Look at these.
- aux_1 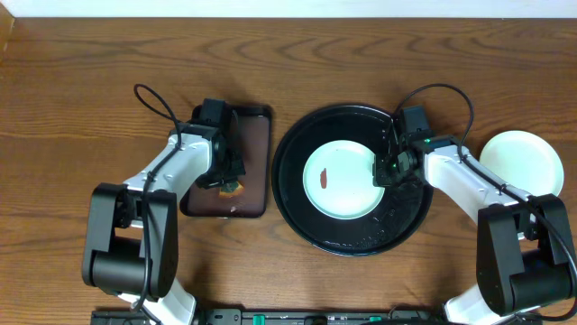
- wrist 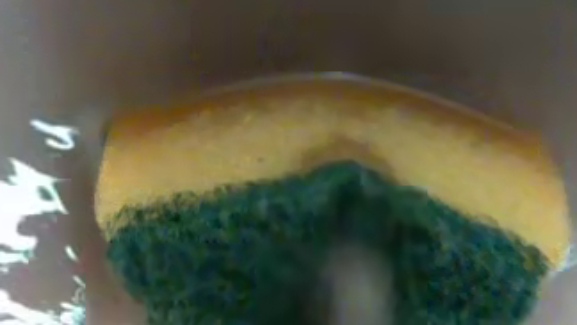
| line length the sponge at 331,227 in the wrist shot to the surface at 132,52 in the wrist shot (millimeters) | 34 |
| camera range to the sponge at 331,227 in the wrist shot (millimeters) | 71 |
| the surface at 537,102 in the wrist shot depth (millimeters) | 79 |
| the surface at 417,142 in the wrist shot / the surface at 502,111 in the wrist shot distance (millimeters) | 16 |
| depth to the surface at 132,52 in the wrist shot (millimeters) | 76 |
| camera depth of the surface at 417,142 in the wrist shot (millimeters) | 72 |
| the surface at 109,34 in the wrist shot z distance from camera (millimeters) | 75 |
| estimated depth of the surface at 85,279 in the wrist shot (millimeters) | 88 |
